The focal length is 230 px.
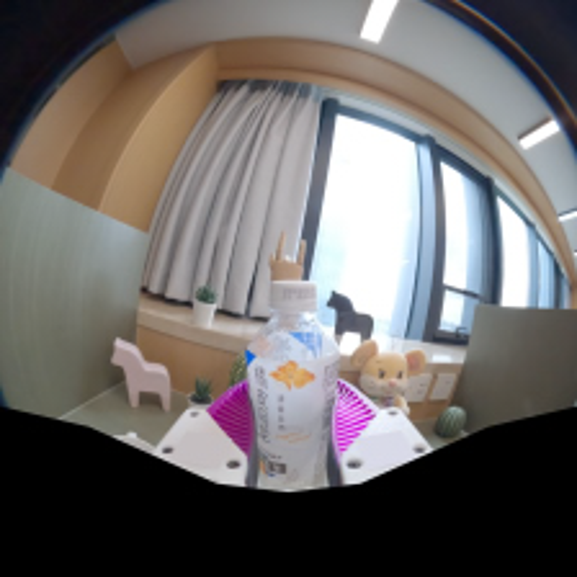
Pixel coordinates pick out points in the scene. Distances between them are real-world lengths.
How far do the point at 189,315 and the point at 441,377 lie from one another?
79.3cm

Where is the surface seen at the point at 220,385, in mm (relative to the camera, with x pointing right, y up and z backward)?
(-172, -243, -507)

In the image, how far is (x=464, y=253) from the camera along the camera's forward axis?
1.18 metres

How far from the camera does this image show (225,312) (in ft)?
2.66

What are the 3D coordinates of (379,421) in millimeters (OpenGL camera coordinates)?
(42, -62, -85)

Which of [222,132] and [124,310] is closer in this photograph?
[124,310]

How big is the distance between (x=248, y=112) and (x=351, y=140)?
0.67 meters

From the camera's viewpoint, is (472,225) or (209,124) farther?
(472,225)

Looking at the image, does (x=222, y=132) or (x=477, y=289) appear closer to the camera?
(x=222, y=132)

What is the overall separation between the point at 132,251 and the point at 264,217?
0.51 m

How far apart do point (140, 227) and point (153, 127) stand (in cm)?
44.6

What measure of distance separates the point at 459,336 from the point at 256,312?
1.29 m

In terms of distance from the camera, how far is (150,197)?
788 mm

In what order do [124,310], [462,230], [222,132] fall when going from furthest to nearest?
[462,230] → [222,132] → [124,310]

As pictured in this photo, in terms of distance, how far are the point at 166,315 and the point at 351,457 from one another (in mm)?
592

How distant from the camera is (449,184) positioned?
1170 mm

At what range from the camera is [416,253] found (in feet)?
4.00

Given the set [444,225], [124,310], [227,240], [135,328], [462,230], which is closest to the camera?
[124,310]

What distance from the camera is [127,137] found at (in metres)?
0.51

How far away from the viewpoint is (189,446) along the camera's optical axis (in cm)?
6.6

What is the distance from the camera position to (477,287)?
1.19 meters

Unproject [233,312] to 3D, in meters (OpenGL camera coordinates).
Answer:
(-0.206, -0.093, -0.811)

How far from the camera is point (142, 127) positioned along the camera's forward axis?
0.54 m
